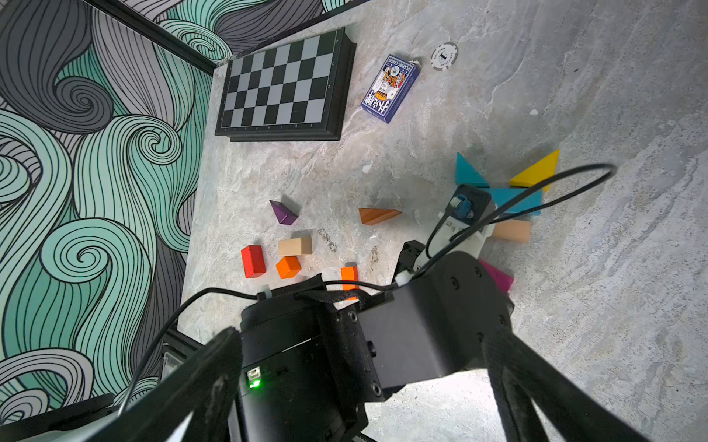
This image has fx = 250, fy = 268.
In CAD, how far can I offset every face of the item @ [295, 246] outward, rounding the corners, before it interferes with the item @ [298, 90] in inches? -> approx. 6.7 in
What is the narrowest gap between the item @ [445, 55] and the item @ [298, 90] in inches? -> approx. 5.9 in
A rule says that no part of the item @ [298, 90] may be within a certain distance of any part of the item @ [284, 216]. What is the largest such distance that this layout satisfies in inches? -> approx. 4.6 in
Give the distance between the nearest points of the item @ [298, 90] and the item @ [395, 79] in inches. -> approx. 1.9 in
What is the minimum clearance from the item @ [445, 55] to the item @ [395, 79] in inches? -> approx. 0.8 in
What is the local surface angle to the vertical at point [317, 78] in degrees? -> approx. 89°
